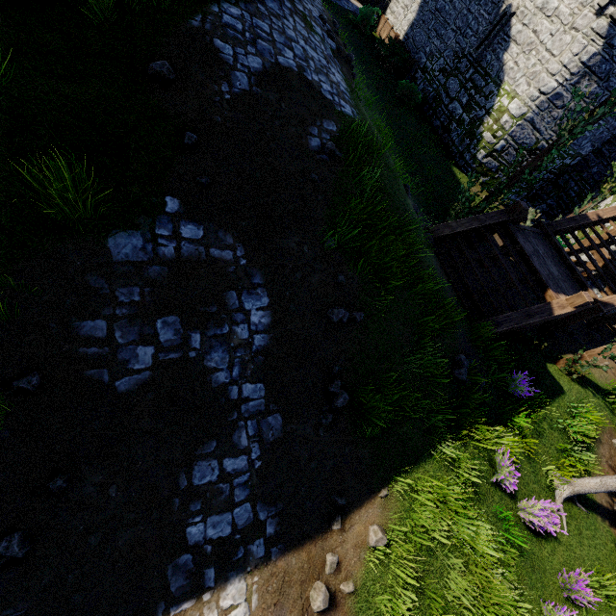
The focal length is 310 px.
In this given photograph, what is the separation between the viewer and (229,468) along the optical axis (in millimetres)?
4137

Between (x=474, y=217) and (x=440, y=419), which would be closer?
(x=440, y=419)

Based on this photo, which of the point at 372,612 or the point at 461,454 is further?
the point at 461,454

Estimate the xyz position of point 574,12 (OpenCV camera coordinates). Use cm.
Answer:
(1131, -1253, 1309)

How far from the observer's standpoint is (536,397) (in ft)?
25.1

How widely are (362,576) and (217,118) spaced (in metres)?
7.43

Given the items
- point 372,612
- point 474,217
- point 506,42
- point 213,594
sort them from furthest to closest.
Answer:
point 506,42 → point 474,217 → point 372,612 → point 213,594

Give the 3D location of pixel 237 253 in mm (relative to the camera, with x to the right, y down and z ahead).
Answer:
(-1068, -821, 4648)

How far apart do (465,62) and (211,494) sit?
2303 centimetres

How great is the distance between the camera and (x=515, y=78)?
49.3ft

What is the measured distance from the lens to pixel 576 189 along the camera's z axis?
56.4 feet

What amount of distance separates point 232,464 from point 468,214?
1120cm

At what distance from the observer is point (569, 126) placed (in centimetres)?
866

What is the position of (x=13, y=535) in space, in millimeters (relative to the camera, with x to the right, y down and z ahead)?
(-2944, 2279, 3084)

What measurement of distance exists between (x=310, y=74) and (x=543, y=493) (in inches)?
414

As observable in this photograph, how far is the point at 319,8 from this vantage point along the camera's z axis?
29.4ft

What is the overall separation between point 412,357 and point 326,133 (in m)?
4.62

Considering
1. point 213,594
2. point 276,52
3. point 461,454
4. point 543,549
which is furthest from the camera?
point 543,549

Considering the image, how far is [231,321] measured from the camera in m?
4.44

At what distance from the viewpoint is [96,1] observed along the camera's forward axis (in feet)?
14.4

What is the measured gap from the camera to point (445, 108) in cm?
1820

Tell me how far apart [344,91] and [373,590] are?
957cm

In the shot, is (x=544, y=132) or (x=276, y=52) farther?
(x=544, y=132)
